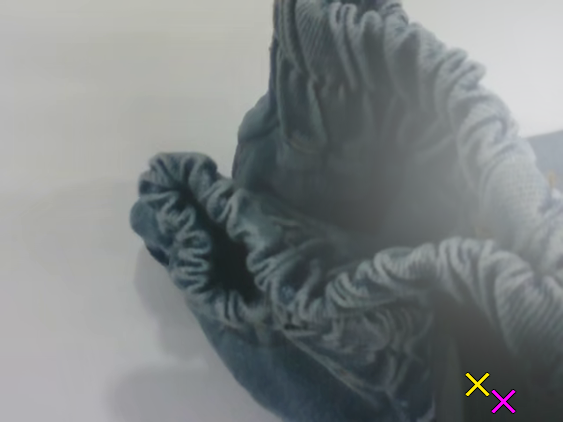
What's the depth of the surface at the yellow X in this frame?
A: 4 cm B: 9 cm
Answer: B
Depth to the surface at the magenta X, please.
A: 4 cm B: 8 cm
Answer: B
